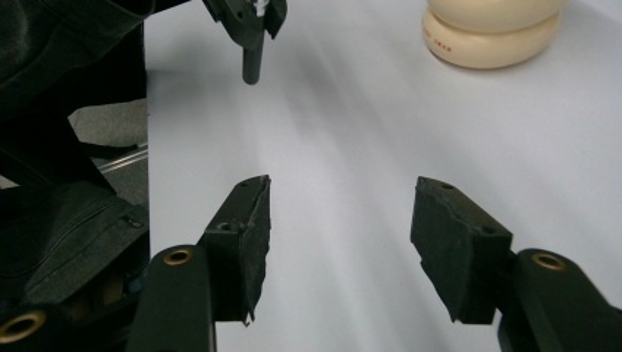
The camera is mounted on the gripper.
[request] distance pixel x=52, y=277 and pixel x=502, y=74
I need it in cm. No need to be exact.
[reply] The distance is about 42cm.
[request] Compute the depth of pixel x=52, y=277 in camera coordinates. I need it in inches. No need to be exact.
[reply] 11in.
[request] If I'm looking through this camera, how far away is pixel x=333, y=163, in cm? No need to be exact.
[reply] Its depth is about 24cm.
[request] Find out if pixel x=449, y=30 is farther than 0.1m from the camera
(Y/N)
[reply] Y
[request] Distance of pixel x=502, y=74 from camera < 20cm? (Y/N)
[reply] N
